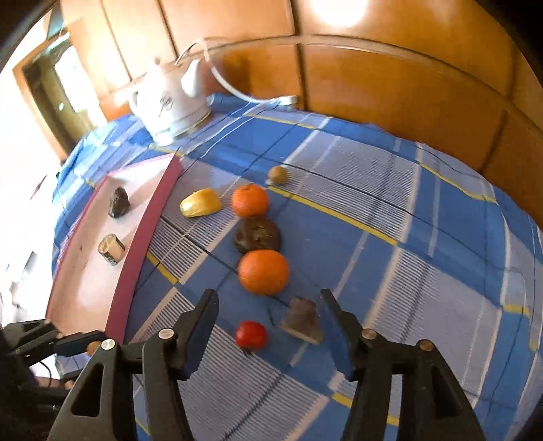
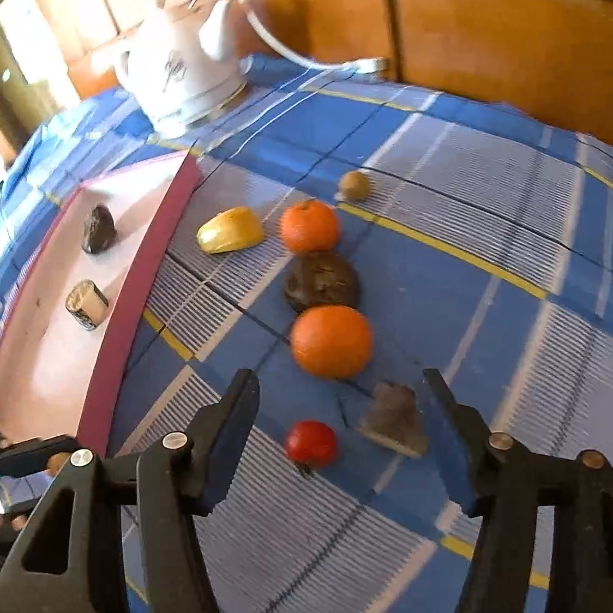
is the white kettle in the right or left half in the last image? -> left
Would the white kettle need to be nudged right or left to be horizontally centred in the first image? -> right
